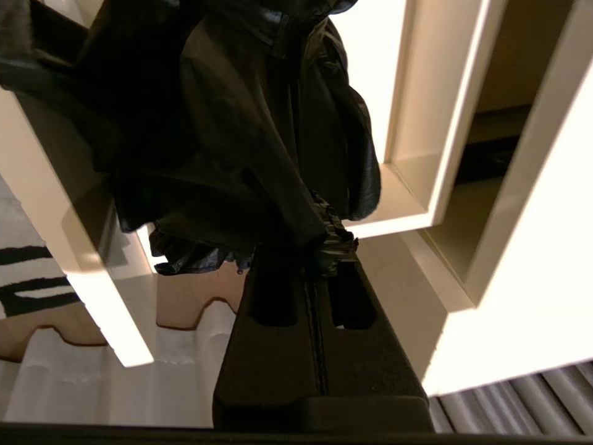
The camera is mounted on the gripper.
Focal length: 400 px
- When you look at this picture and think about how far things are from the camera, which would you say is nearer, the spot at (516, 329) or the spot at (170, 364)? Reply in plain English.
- When the spot at (516, 329) and the spot at (170, 364) are compared by distance to the camera, the closer is the spot at (516, 329).
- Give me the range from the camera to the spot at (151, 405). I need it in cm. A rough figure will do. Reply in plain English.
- The spot at (151, 405) has a depth from the camera of 75 cm.
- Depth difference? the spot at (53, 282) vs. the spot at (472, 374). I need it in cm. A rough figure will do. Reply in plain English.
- Along the depth axis, the spot at (53, 282) lies beyond the spot at (472, 374) by 34 cm.
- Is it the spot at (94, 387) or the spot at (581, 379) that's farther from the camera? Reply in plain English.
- In this photo, of the spot at (94, 387) and the spot at (581, 379), the more distant one is the spot at (94, 387).
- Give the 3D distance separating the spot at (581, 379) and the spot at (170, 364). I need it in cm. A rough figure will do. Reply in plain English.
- Measured point to point, the spot at (581, 379) and the spot at (170, 364) are 71 cm apart.
